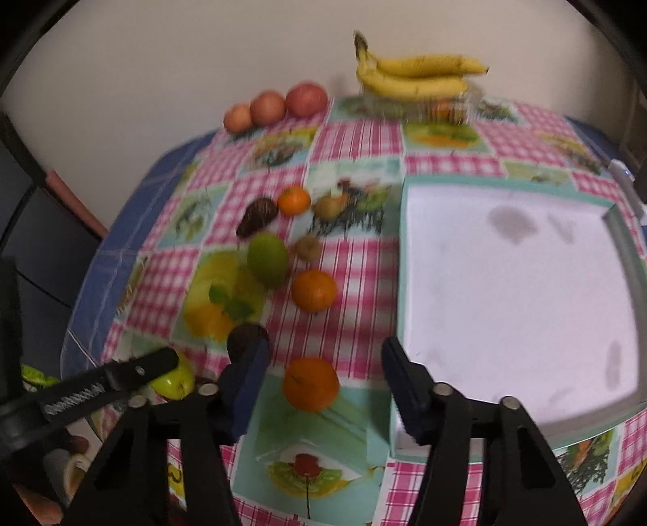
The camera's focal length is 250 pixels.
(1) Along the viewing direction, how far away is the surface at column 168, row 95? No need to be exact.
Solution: The surface at column 168, row 95 has a depth from the camera of 43 cm.
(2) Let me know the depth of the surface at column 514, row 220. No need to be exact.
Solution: In this image, the depth of the surface at column 514, row 220 is roughly 19 cm.
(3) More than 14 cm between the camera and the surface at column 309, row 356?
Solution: yes
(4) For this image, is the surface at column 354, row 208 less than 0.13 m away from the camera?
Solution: no
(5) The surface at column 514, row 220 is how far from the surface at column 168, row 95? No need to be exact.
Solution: The Euclidean distance from the surface at column 168, row 95 to the surface at column 514, row 220 measures 77 cm.
